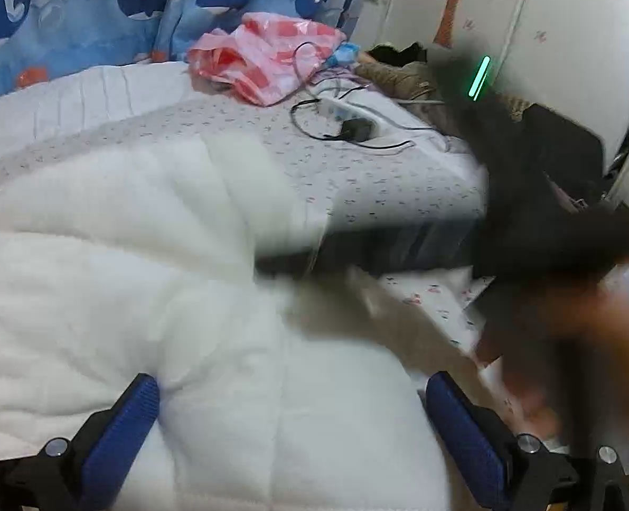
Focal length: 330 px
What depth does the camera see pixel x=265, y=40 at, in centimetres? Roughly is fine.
Close to 77 centimetres.
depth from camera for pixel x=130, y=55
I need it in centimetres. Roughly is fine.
I'd say 74 centimetres.
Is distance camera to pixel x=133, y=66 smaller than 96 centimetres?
Yes
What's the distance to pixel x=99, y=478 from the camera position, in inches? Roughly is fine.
Looks like 2 inches.
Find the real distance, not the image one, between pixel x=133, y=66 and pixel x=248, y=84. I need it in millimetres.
About 312 millimetres, straight-line.
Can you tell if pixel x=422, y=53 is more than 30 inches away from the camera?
Yes
